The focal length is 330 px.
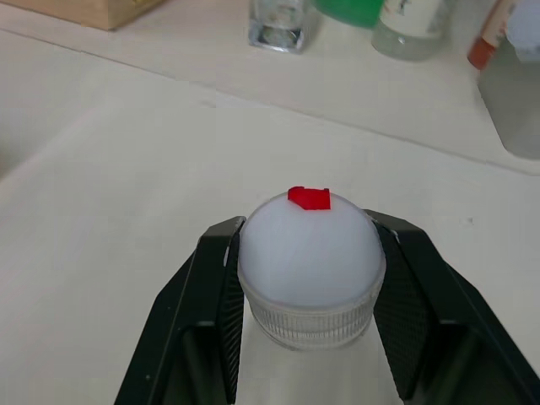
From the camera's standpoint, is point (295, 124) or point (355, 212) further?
point (295, 124)

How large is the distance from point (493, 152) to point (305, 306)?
0.242 metres

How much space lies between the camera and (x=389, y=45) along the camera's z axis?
303 mm

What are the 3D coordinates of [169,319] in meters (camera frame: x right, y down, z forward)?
(-0.018, 0.022, 0.060)

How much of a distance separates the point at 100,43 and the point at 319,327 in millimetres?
328

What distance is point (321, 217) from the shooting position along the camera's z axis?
79 millimetres

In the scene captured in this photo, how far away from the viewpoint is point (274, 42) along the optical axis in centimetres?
30.4

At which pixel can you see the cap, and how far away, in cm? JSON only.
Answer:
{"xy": [307, 262], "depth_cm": 7.2}

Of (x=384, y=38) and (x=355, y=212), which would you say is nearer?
(x=355, y=212)

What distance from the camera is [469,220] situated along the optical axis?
7.74 inches

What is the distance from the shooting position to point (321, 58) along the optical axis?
31.2 cm

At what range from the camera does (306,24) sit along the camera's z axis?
0.313m

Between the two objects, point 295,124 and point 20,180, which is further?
point 295,124

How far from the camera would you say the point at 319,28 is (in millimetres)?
352

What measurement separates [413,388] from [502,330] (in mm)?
20

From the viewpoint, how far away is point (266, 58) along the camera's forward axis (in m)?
0.303

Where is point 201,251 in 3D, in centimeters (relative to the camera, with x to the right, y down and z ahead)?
(-1.4, 1.1, 7.0)

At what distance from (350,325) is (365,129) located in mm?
196
